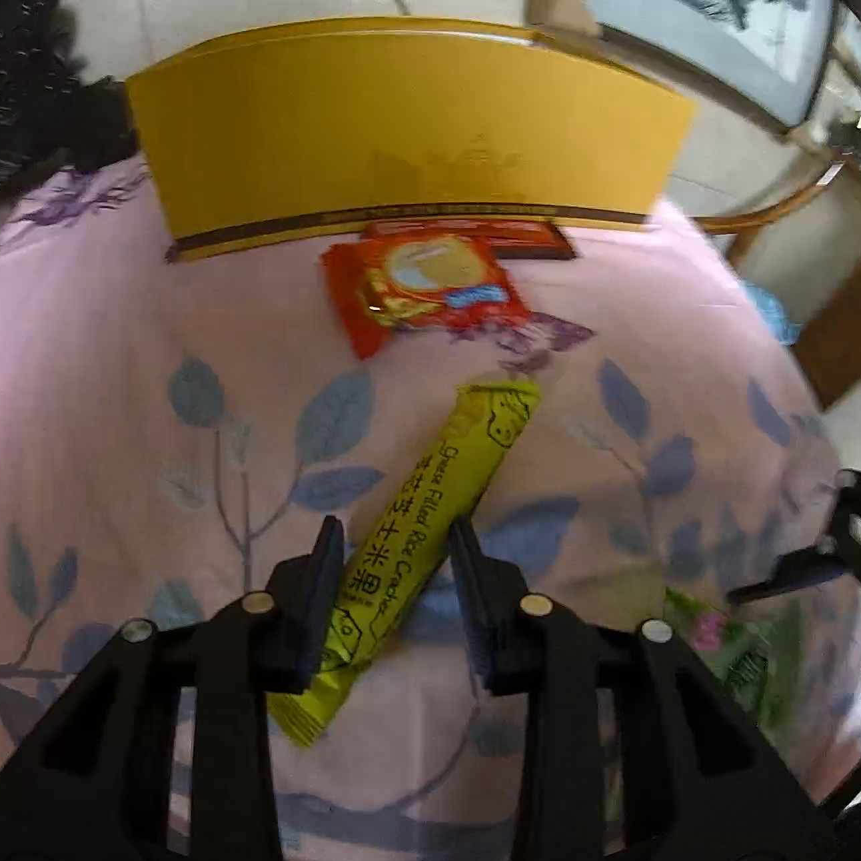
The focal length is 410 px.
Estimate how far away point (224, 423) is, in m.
0.155
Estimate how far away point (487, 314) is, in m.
0.176
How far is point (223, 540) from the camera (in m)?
0.131
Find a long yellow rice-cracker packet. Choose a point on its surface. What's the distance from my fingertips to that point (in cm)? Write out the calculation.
Where the fingertips would meet: at (394, 526), depth: about 13.1 cm
Long yellow rice-cracker packet: at (434, 533), depth: about 11.3 cm
Ahead = object depth - fingertip depth = 11.3 - 13.1 = -1.8 cm
Right of the fingertips: about 1.1 cm
Down from the fingertips: about -0.3 cm
Straight-line distance = sqrt(ahead^2 + right^2 + down^2) = sqrt((-1.8)^2 + 1.1^2 + (-0.3)^2) = 2.1 cm
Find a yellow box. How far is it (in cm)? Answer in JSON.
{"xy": [409, 126], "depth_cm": 16.5}
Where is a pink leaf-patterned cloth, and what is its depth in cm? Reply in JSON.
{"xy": [95, 399], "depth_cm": 16.0}
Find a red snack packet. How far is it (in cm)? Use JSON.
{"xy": [422, 286], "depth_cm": 16.9}
